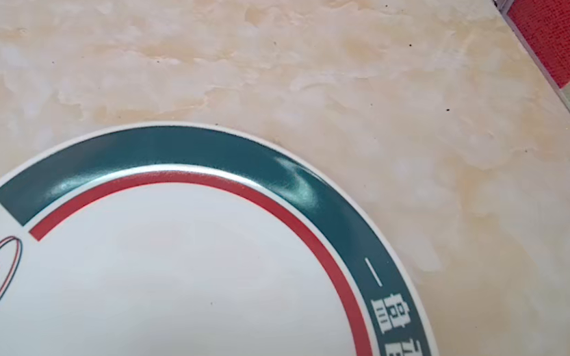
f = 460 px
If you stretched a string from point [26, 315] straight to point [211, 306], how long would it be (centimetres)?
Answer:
My estimate is 6.7 centimetres.
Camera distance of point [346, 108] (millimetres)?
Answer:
That's 265 millimetres.
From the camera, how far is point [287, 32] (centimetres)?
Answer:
The camera is 29.9 centimetres from point [287, 32].
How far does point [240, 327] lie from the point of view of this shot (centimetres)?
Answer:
17.4 centimetres or so.
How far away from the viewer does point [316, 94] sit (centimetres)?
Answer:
Roughly 26.8 centimetres from the viewpoint.
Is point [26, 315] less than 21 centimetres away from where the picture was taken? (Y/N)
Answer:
Y
